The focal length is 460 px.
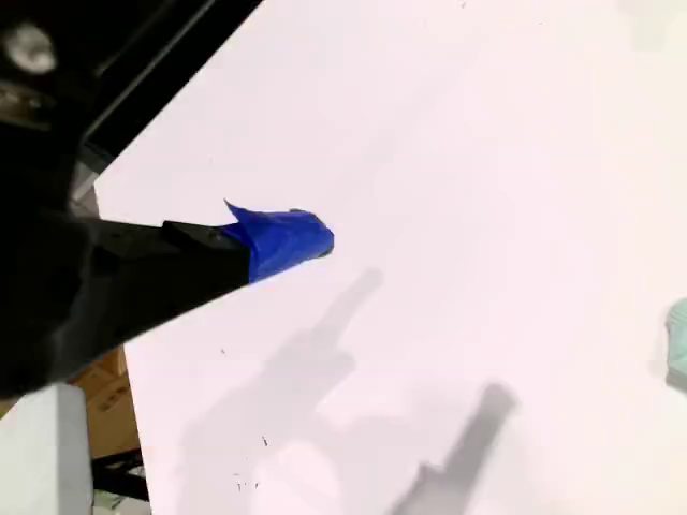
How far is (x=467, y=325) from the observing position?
199 mm

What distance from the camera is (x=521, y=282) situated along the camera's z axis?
194 mm
